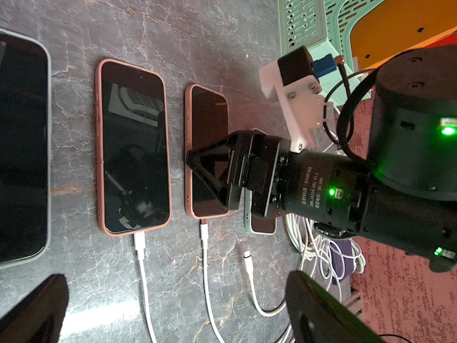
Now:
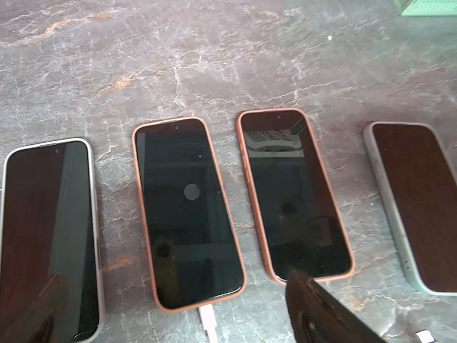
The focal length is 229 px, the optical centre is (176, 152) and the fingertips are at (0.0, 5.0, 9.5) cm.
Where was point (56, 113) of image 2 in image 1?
out of view
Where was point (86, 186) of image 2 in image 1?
[40, 101]
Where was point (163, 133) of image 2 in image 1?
[126, 76]
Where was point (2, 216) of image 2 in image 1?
out of view
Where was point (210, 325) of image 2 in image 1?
[140, 246]
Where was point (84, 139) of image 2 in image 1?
[41, 45]
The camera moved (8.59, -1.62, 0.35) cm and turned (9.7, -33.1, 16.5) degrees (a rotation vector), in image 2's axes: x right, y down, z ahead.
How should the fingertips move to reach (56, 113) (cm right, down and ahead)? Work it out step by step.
Same point in image 1: out of view, so can't triangulate
Estimated depth ≈ 23.5 cm
Right of the camera ≈ -12.3 cm
Down from the camera ≈ -3.8 cm
Offset = (right, down, depth) − fingertips = (-12.3, -3.8, 23.5) − (0.0, 5.0, 9.5) = (-12.3, -8.8, 14.0) cm
Between the fingers? no
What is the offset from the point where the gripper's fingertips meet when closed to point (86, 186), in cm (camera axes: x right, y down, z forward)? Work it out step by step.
Same point in image 1: (40, 101)
Lens distortion: small
Without the rotation = (40, 101) rotated by (-9.7, 33.1, -16.5) degrees = (183, 162)
Shift in x = 183 − 86 = 97 px
Pixels from centre = 183 − 176 = 7 px
Depth = (focal length × move right − pixels from centre × move ahead) ÷ shift = (229 × 8.59 − 7 × 0.35) ÷ 97 = (1967.11 − 2.45) ÷ 97 = 1964.66 ÷ 97 = 20.3 cm
Right of the camera ≈ -8.0 cm
Down from the camera ≈ 2.8 cm
Offset = (right, down, depth) − fingertips = (-8.0, 2.8, 20.3) − (0.0, 5.0, 9.5) = (-8.0, -2.2, 10.8) cm
Between the fingers? no
